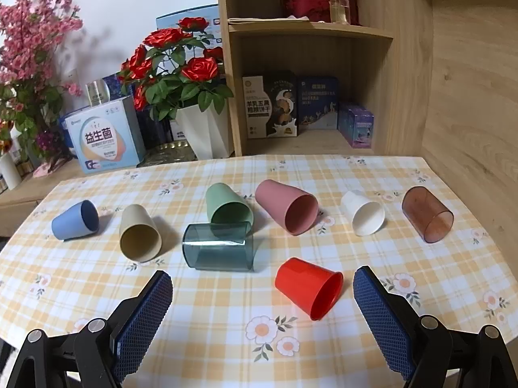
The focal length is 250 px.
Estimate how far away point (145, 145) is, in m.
0.841
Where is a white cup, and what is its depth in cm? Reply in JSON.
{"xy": [366, 216], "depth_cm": 40.3}
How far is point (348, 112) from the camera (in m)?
0.737
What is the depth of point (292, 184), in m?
0.544
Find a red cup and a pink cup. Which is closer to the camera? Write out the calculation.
Red cup: at (310, 286), depth ≈ 26.1 cm
Pink cup: at (281, 201), depth ≈ 38.9 cm
Depths: 26.1 < 38.9
Closer to the camera: red cup
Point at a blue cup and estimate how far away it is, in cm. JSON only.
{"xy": [80, 221], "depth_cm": 40.0}
